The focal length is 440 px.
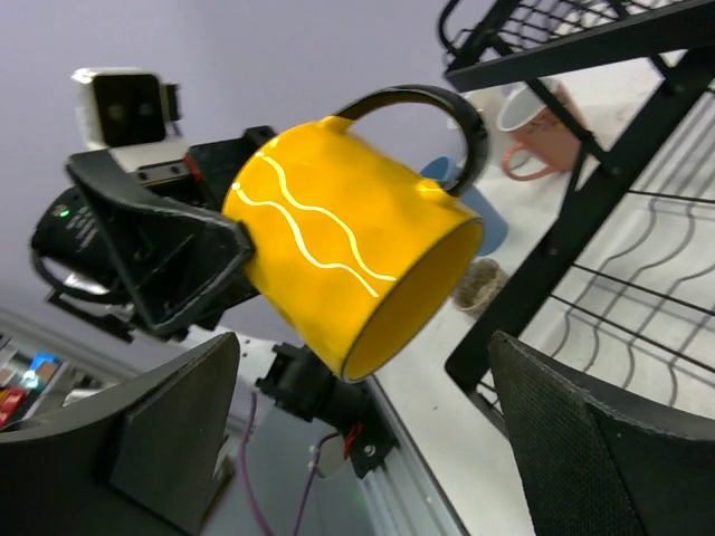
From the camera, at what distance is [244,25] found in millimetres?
692

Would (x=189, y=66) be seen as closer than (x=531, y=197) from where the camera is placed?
No

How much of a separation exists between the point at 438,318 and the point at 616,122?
1.075 ft

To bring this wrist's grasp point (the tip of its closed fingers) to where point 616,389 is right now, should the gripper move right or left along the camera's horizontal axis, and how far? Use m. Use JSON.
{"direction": "right", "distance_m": 0.053}

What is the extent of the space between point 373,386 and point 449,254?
1.539 feet

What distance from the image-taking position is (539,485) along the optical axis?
9.9 cm

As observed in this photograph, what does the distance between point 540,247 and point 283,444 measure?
56.9 cm

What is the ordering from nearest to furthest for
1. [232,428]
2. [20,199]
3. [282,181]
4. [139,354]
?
1. [282,181]
2. [20,199]
3. [139,354]
4. [232,428]

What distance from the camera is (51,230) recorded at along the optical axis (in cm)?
24.2

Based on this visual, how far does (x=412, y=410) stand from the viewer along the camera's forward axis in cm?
54.3

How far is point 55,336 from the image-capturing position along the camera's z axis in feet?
2.456

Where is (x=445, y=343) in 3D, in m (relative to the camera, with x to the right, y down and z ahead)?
(0.101, 0.087, 0.563)

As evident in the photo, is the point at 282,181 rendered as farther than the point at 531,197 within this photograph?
No

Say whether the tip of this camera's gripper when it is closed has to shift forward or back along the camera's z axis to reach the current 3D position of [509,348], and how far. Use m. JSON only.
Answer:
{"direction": "back", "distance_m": 0.029}

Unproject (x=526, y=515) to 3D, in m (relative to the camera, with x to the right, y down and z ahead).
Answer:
(0.039, 0.059, 0.107)

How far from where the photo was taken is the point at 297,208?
15.7cm

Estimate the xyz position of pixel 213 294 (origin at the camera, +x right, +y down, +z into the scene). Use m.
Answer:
(-0.064, 0.008, 0.184)

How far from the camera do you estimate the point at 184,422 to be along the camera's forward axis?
97mm

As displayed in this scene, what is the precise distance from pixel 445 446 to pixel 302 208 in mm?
392

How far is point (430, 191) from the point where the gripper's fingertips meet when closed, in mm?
53

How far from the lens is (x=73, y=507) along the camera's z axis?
0.208 ft

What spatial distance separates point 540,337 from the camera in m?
0.443

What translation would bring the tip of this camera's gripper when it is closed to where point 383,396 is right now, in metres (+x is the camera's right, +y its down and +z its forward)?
(0.025, 0.149, 0.453)

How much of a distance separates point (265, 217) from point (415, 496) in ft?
1.322

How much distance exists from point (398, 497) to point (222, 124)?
618 mm

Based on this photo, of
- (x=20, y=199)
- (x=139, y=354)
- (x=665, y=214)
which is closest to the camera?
(x=665, y=214)

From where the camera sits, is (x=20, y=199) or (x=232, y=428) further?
(x=232, y=428)
